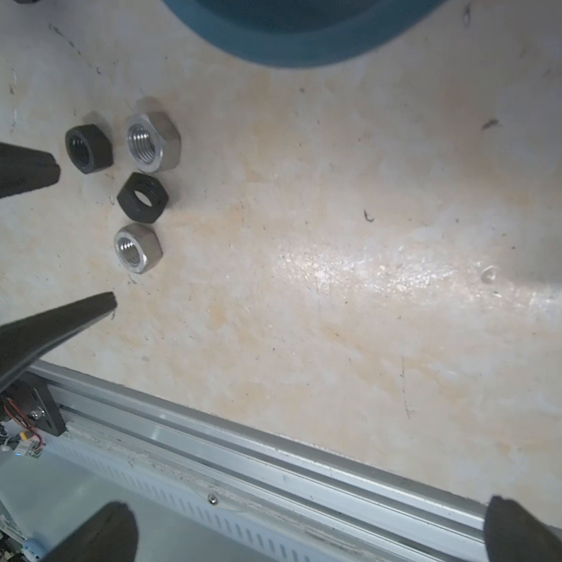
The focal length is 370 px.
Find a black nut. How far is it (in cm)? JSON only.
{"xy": [141, 185], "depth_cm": 18.4}
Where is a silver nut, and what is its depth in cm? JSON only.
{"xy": [152, 136], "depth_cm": 17.3}
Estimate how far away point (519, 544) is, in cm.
7.8
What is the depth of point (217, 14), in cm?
8.1
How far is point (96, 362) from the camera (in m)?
0.311
